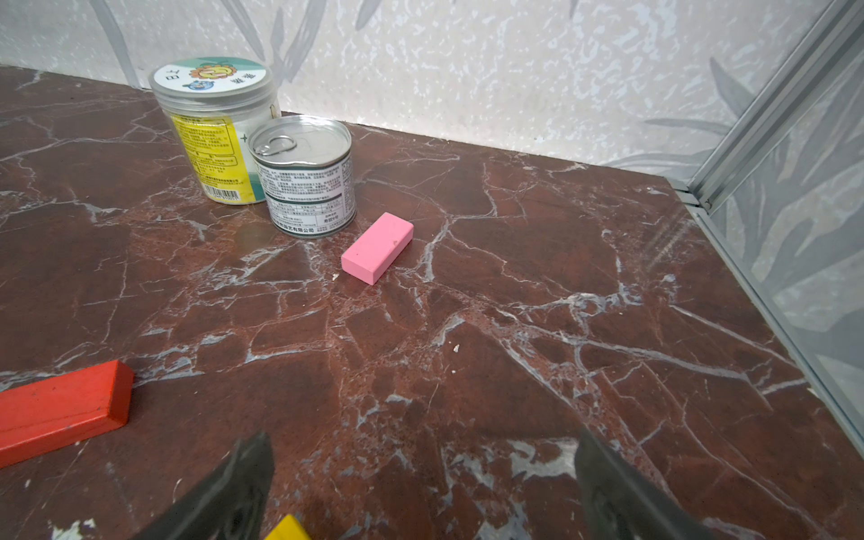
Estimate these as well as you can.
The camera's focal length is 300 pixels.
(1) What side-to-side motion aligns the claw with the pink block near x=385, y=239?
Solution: 3 cm left
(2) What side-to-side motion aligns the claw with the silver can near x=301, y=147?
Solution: 9 cm left
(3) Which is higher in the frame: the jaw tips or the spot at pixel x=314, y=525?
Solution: the jaw tips
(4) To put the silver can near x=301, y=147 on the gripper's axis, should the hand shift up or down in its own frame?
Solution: up
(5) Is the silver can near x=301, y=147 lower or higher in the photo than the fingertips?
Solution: higher
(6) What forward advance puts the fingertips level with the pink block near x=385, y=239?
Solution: 16 cm
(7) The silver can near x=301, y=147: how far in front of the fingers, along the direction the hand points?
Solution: 17 cm
